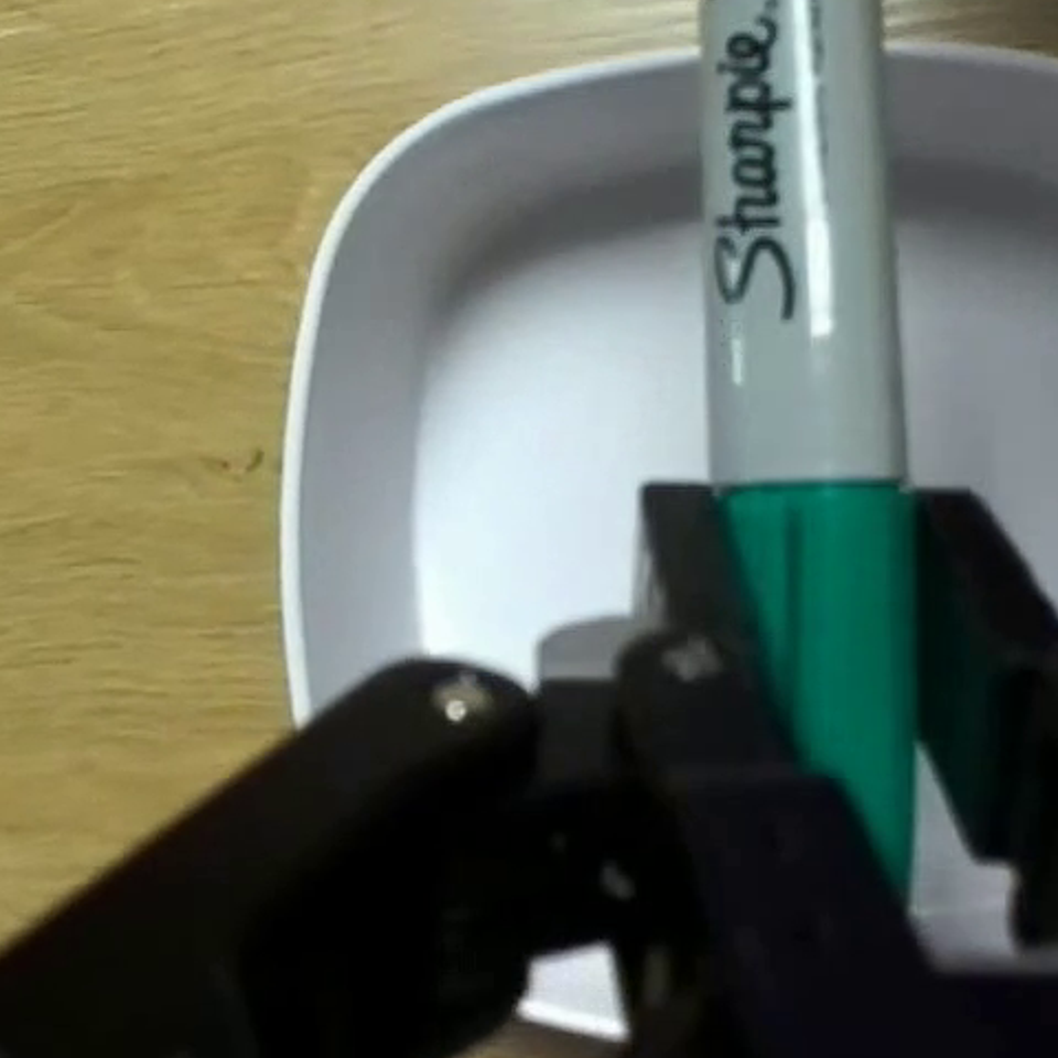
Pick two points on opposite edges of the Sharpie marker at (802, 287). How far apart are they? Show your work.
True span ≈ 1.9 cm
Edge pixels: (707, 293), (894, 282)
Span in pixels = sqrt((894 - 707)^2 + (293 - 282)^2) = 187 px
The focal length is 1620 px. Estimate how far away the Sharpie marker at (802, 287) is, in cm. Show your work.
Distance from the camera = focal length * true span / span in pixels = 1620 * 1.9 / 187 = 16.5 cm
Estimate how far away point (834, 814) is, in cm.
10.0
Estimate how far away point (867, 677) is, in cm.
15.8
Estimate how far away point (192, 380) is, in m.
0.374
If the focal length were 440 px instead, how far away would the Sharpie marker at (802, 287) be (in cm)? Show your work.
Distance from the camera = focal length * true span / span in pixels = 440 * 1.9 / 187 = 4.5 cm
